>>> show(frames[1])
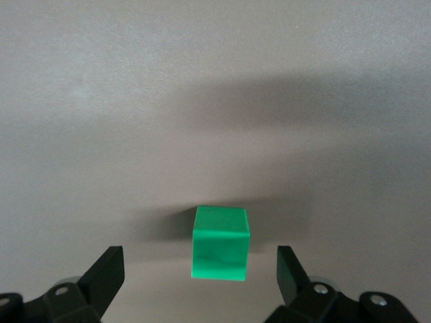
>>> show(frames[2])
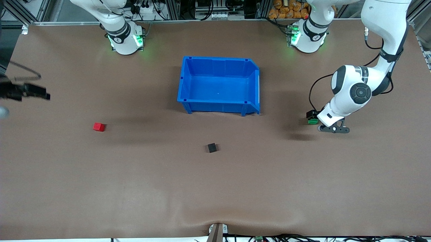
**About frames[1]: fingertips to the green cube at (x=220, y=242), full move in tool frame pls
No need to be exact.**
right 12 millimetres, up 15 millimetres and back 4 millimetres

